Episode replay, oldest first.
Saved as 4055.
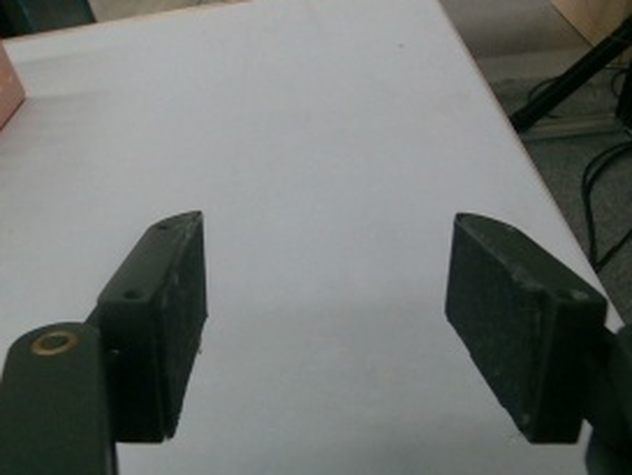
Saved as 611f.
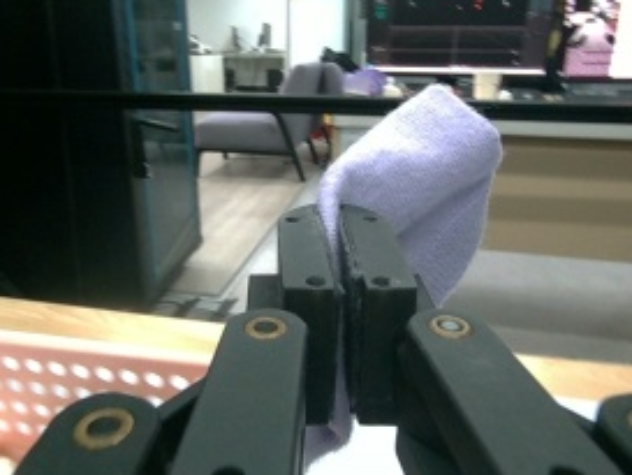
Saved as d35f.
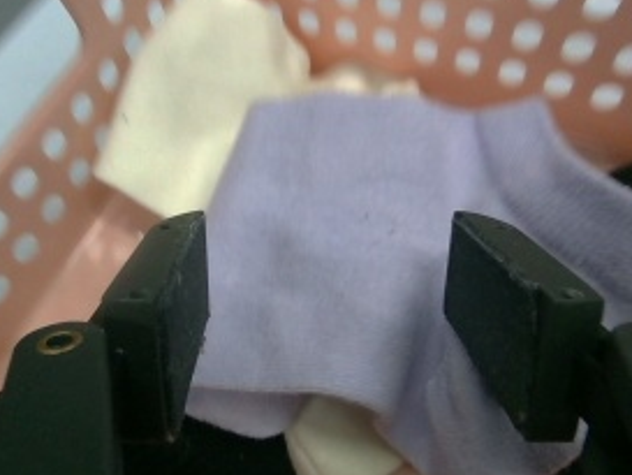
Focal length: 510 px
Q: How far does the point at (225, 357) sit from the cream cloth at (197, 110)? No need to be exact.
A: The estimated distance from the point at (225, 357) to the cream cloth at (197, 110) is 9 cm.
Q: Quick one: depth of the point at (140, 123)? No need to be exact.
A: The estimated depth of the point at (140, 123) from the camera is 16 cm.
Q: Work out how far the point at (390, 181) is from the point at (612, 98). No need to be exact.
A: A string stretched from the point at (390, 181) to the point at (612, 98) would measure 8 cm.
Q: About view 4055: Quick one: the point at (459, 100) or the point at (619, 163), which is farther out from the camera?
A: Of the point at (619, 163) and the point at (459, 100), the one sitting further away is the point at (619, 163).
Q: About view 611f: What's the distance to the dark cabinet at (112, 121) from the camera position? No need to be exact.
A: From where the picture was taken, the dark cabinet at (112, 121) is about 131 cm away.
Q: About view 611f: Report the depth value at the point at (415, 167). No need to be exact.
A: The camera is separated from the point at (415, 167) by 12 cm.
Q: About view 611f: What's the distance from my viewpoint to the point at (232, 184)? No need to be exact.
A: The depth at the point at (232, 184) is 320 cm.
